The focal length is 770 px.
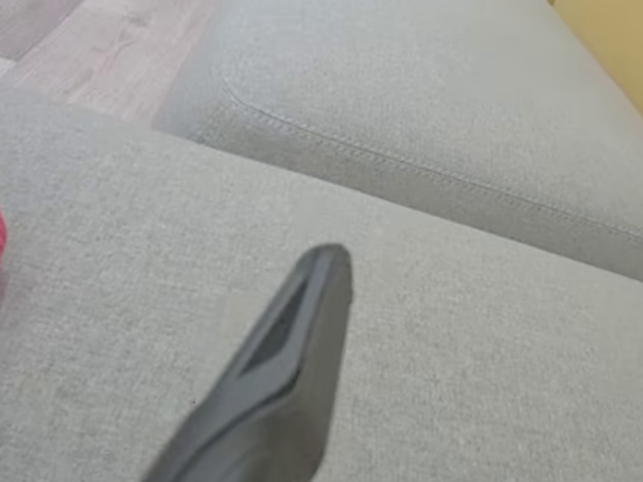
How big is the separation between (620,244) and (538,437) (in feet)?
1.305

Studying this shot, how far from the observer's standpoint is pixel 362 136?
63.0 centimetres

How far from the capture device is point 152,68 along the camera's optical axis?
1405 millimetres

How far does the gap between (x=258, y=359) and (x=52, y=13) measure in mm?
1492

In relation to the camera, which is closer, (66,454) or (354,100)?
(66,454)

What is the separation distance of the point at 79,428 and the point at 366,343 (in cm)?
12.0

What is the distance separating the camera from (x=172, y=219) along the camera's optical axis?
0.381m

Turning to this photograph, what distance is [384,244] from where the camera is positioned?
422mm

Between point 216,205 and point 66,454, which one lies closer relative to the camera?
point 66,454

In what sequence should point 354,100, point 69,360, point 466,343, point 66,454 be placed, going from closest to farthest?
1. point 66,454
2. point 69,360
3. point 466,343
4. point 354,100

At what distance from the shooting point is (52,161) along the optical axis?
398 millimetres

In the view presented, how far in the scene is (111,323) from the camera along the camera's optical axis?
1.014 ft

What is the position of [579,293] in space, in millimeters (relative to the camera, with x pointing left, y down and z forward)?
(-153, 32, 442)

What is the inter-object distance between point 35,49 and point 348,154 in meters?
0.865

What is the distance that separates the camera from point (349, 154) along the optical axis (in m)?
0.623

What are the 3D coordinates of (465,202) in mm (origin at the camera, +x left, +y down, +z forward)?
(-120, -32, 636)

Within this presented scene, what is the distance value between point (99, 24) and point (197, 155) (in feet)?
3.676

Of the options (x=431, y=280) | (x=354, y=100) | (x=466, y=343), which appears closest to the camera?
(x=466, y=343)

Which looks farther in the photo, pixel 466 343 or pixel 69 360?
pixel 466 343

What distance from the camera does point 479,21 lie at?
0.970 metres

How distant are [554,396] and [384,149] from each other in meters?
0.329

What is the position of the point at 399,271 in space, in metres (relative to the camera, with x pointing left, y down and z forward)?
(-0.041, 0.016, 0.401)

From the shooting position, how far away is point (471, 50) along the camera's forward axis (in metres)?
0.838
